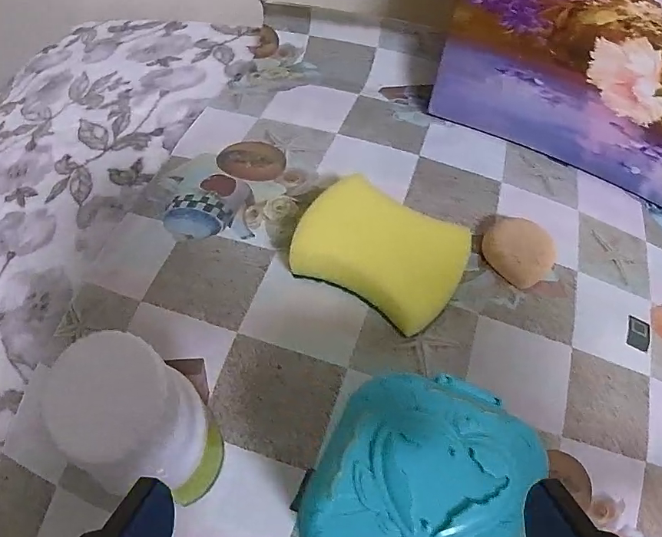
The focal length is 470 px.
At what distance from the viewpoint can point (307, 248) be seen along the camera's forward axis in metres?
0.269

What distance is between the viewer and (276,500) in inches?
8.50

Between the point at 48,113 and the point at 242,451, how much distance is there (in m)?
0.383

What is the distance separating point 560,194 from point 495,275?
0.111m

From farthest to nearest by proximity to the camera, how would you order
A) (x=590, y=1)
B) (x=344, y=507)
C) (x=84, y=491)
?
(x=590, y=1)
(x=84, y=491)
(x=344, y=507)

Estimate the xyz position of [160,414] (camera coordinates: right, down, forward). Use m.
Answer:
(-0.056, 0.046, 0.141)

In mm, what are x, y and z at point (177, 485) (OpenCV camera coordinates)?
(-63, 85, 167)

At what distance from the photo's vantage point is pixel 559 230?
1.061 feet

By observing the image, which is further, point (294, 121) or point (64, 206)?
point (294, 121)

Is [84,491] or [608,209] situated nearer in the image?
[84,491]

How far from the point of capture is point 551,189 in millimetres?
347

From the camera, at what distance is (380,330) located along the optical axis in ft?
0.891

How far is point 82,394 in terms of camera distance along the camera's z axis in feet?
0.464

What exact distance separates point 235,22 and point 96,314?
0.370 meters

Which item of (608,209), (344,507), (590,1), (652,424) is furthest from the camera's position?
(608,209)

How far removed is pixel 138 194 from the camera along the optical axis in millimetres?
327

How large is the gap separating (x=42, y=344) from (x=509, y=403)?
29.0 centimetres

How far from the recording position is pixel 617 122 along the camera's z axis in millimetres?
326

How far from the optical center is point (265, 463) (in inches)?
8.90

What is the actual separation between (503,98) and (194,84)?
0.270m

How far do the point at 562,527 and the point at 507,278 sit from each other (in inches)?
8.94

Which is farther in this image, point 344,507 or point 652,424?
point 652,424

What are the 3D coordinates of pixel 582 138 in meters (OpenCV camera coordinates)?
(0.207, -0.118, 0.347)
